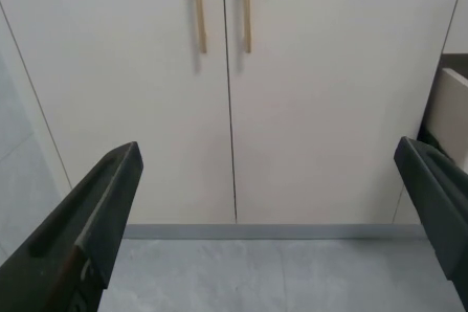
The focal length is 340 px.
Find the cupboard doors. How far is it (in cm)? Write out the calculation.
Pixel: (224, 89)
Endpoints: (39, 102), (227, 93)
Apparent size = √((227 − 39)² + (102 − 93)²) = 188 px
Real size ≈ 39.5 cm
Depth = focal length × real size / apparent size = 340 × 39.5 / 188 = 71.4 cm
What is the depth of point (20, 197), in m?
0.71
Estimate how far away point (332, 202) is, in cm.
87.8
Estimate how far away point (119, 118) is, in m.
0.74
